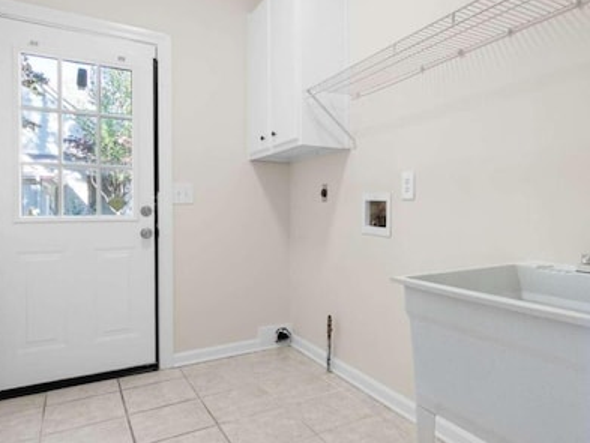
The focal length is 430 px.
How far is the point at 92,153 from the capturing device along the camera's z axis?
8.59 feet

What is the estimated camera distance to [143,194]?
2.73 m

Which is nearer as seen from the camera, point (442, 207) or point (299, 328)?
point (442, 207)

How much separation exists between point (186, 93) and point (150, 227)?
87 cm

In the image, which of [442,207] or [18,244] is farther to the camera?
[18,244]

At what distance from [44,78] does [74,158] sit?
449 mm

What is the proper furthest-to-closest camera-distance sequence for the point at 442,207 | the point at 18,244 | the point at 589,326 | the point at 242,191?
the point at 242,191
the point at 18,244
the point at 442,207
the point at 589,326

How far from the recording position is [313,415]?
2074 mm

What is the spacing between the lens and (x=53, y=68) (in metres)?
2.54

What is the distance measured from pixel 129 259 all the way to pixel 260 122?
1145 millimetres

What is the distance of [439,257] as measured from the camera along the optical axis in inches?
71.5

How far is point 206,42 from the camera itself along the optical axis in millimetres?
2866

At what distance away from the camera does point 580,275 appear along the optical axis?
1.17 metres

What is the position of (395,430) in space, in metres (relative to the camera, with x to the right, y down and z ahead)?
(0.46, 0.93, 1.90)

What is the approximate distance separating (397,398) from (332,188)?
4.01 feet

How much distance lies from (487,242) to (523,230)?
0.54ft

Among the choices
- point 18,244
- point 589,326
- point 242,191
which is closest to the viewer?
point 589,326

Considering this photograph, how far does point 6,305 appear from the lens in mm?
2476

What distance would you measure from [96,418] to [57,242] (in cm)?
97

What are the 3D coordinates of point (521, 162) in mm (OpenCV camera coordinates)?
(817, -211, 1438)

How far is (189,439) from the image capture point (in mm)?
1931

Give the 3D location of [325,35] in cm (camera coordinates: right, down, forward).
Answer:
(18, -104, 235)
